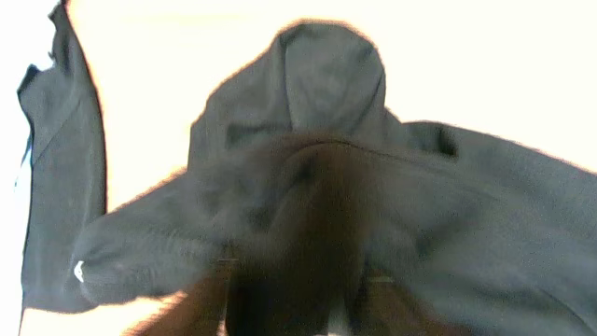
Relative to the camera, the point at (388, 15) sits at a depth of 21.3 cm.
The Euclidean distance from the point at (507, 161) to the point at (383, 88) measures 8.8 cm.
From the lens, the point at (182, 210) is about 19.7 cm away.
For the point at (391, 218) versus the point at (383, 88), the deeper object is the point at (383, 88).
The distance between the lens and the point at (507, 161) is 17.9 cm.
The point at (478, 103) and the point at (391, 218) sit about 10.0 cm from each other.
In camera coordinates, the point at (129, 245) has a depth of 19.8 cm.
